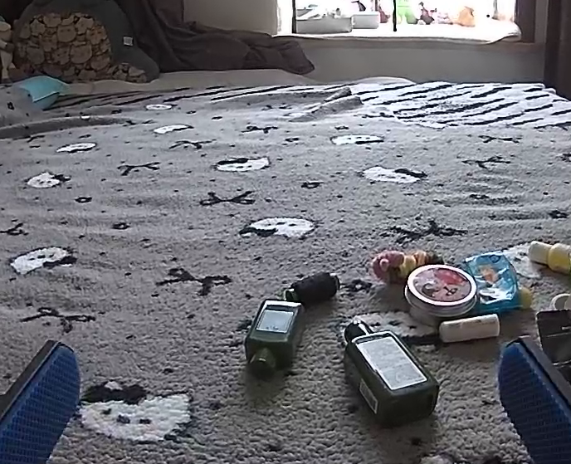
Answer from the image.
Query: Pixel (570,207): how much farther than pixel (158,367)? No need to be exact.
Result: My estimate is 23 cm.
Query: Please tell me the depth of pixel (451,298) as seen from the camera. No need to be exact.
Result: Maybe 46 cm.
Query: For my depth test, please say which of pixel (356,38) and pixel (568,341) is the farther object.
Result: Pixel (356,38) is further away.
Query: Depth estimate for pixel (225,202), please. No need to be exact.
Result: Looks like 75 cm.
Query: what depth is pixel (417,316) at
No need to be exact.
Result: About 47 cm.
